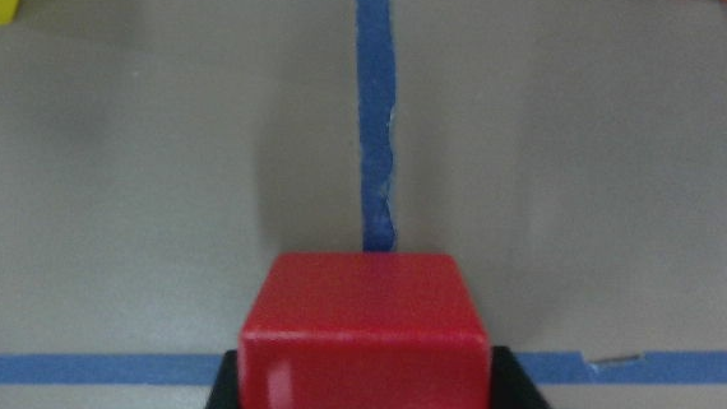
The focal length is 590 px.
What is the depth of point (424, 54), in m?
0.15
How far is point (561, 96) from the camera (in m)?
0.15
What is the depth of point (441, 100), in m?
0.15
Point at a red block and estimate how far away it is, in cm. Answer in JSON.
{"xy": [365, 345], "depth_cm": 11.2}
